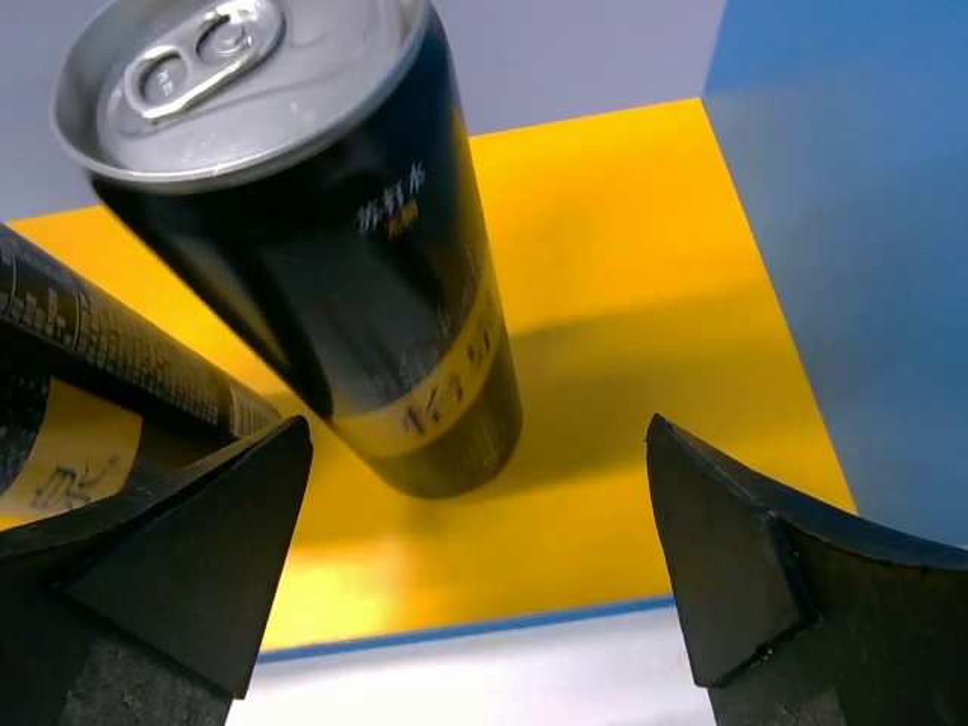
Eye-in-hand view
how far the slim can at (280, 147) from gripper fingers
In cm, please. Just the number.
8.9
